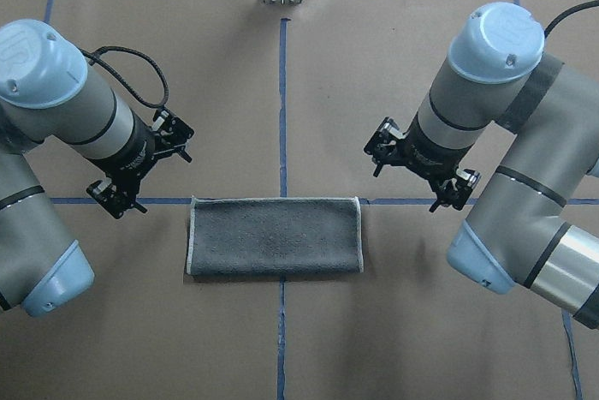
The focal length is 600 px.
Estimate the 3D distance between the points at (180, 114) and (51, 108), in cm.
42.3
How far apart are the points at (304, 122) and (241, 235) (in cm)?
21.7
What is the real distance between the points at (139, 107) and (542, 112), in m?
0.629
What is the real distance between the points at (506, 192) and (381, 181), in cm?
34.4
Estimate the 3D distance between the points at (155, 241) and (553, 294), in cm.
54.5
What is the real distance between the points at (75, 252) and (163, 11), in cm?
61.2
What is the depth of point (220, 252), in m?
0.859
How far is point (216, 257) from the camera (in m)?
0.851
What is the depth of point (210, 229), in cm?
87.0
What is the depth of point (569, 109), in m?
0.551
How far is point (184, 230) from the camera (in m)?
0.880
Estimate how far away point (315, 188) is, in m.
0.905
